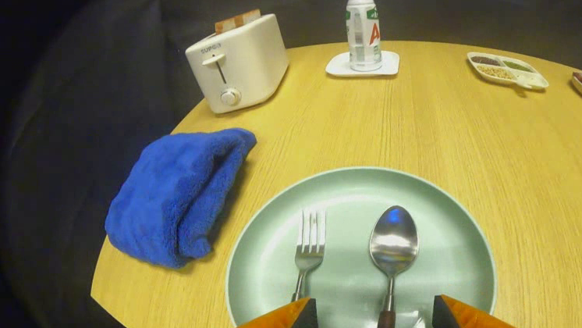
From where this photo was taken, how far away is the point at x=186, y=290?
22.1 centimeters
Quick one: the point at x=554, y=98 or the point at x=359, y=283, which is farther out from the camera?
the point at x=554, y=98
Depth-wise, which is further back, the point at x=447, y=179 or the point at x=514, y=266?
the point at x=447, y=179
